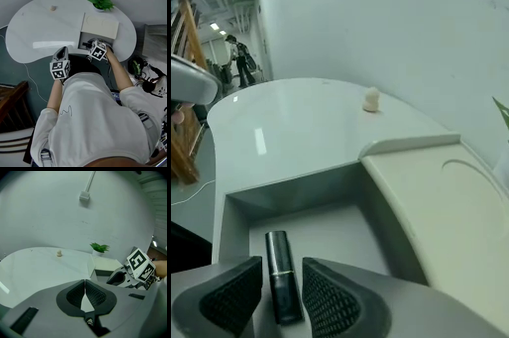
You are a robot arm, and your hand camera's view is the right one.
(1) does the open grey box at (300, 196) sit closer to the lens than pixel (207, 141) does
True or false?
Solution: True.
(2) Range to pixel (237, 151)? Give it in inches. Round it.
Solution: Pixel (237, 151) sits about 9 in away.
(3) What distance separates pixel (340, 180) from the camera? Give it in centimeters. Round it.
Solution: Pixel (340, 180) sits about 15 cm away.
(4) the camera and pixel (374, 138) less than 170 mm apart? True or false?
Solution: False.
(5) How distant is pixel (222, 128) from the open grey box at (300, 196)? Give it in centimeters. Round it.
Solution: The distance is about 32 cm.
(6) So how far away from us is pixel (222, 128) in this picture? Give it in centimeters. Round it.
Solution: Depth: 29 cm.
